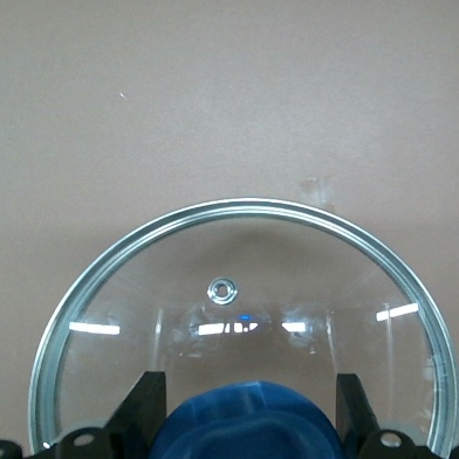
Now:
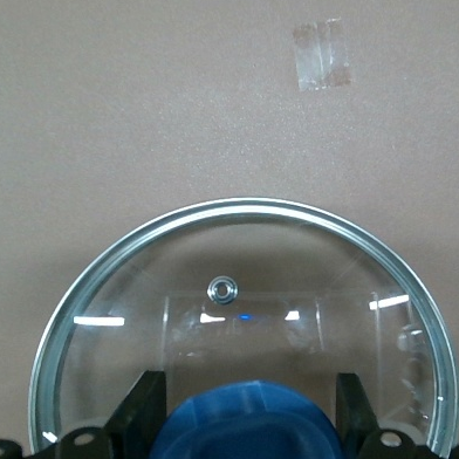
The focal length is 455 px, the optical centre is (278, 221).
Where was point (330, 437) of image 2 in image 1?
on the gripper
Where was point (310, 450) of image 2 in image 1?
moved
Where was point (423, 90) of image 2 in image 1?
[379, 219]
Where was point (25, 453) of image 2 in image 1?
on the gripper
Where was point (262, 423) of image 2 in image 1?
moved
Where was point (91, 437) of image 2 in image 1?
on the gripper
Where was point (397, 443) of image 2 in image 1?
on the gripper
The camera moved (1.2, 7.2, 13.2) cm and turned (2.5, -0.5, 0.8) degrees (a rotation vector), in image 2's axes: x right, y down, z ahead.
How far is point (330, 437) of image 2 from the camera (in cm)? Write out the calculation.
Match in image 1: it moves with the camera, so can't triangulate
Depth ≈ 13.3 cm
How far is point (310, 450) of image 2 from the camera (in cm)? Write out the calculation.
Match in image 1: it moved, so can't triangulate
Depth ≈ 13.1 cm
